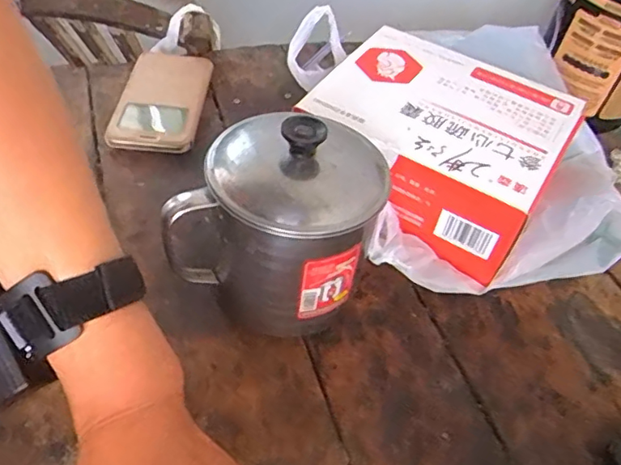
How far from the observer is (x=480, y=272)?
406mm

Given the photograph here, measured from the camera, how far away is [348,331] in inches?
15.02

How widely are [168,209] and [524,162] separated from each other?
0.23 meters

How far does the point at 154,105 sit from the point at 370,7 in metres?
0.74

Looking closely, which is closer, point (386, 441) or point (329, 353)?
point (386, 441)

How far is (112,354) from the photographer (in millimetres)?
264

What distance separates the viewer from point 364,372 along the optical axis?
1.192 ft

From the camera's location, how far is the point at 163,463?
0.834ft

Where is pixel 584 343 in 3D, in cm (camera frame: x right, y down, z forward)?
(18.9, 7.6, 39.3)

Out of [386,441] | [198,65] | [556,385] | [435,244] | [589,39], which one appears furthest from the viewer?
[198,65]

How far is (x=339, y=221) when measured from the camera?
0.992 ft

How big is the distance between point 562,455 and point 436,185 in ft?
0.60

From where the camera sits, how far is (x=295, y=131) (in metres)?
0.31

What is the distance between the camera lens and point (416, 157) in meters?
0.39

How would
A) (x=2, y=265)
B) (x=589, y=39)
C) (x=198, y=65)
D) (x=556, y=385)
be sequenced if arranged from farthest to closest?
1. (x=198, y=65)
2. (x=589, y=39)
3. (x=556, y=385)
4. (x=2, y=265)

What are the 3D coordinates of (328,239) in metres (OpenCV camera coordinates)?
(0.010, 0.004, 0.305)

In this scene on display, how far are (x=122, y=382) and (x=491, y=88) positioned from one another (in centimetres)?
33.4

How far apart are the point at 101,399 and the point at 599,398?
30.1cm

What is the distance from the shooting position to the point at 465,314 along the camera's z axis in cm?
39.9

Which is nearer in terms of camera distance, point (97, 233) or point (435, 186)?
point (97, 233)

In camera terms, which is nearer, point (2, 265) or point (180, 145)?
point (2, 265)

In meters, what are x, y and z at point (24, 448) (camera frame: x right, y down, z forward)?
(-0.157, 0.119, 0.308)

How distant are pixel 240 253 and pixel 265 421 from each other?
0.333 ft
